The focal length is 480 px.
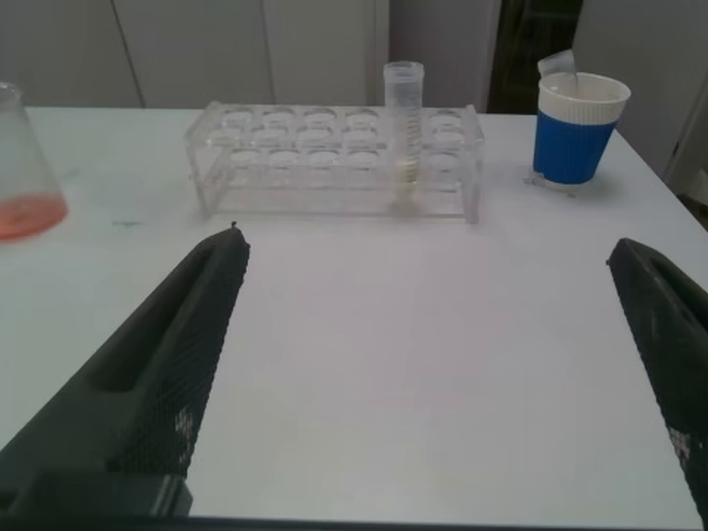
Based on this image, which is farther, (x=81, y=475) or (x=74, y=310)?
(x=74, y=310)

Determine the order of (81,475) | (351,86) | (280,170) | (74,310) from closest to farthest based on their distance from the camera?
(81,475) < (74,310) < (280,170) < (351,86)

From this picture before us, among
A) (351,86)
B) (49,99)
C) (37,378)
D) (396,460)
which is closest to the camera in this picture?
(396,460)

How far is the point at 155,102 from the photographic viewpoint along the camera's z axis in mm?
1453

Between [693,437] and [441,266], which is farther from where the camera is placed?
[441,266]

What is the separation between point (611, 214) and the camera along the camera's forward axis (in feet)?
1.358

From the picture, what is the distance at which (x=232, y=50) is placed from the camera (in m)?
1.327

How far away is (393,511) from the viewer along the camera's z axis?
0.225 meters

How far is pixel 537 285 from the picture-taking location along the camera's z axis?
13.55 inches

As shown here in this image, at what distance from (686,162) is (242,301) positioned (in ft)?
5.612

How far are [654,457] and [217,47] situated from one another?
139.2 cm

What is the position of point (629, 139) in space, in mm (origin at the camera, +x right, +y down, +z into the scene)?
(898, -412, 1497)

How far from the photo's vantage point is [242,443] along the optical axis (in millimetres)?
258

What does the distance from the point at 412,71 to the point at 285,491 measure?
0.298 m

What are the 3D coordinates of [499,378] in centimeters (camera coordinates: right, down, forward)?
(8.8, 6.8, 28.2)

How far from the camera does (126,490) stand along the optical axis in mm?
65

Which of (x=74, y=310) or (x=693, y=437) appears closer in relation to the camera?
(x=693, y=437)

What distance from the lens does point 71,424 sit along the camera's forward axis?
7.3cm

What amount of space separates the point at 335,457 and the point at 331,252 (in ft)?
0.569

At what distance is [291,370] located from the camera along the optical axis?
294mm

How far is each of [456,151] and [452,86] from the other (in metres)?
0.919

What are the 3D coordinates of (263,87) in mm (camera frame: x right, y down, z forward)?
(-254, -503, 1380)

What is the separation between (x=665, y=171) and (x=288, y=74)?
4.066ft
